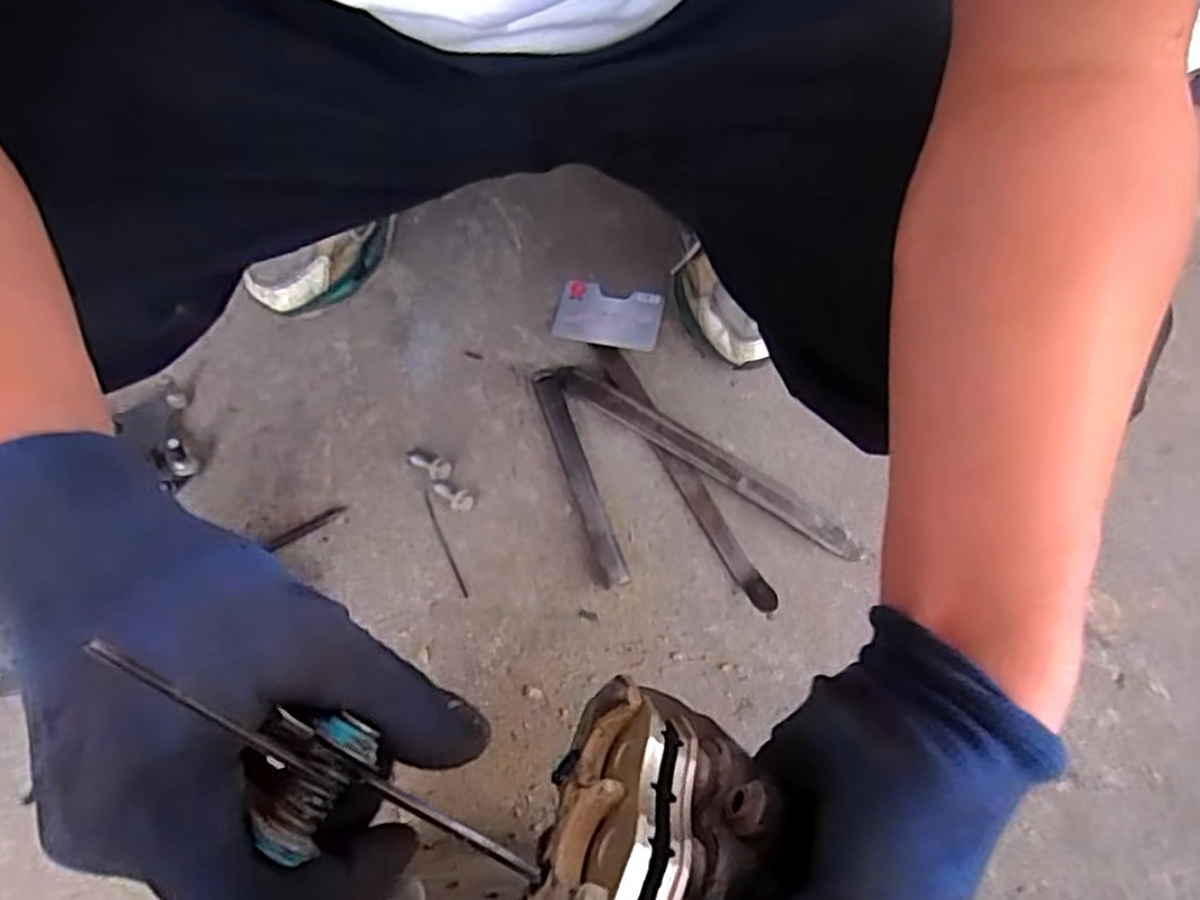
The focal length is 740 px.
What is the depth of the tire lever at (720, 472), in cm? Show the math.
Edges: (540, 371), (862, 553)
Real span ≈ 30.2 cm
Span in the image = √((862 - 540)² + (553 - 371)²) = 370 px
Distance from the camera = focal length × real span / span in the image = 740 × 30.2 / 370 = 60.4 cm
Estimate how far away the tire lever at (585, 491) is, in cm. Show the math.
Edges: (545, 370), (614, 586)
Real span ≈ 18.7 cm
Span in the image = √((614 - 545)² + (586 - 370)²) = 227 px
Distance from the camera = focal length × real span / span in the image = 740 × 18.7 / 227 = 61.0 cm
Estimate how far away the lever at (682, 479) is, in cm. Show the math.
Edges: (599, 345), (772, 613)
Real span ≈ 26.3 cm
Span in the image = √((772 - 599)² + (613 - 345)²) = 319 px
Distance from the camera = focal length × real span / span in the image = 740 × 26.3 / 319 = 61.0 cm
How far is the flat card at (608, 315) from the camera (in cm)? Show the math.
Edges: (555, 308), (661, 326)
Real span ≈ 9.4 cm
Span in the image = √((661 - 555)² + (326 - 308)²) = 108 px
Distance from the camera = focal length × real span / span in the image = 740 × 9.4 / 108 = 64.4 cm
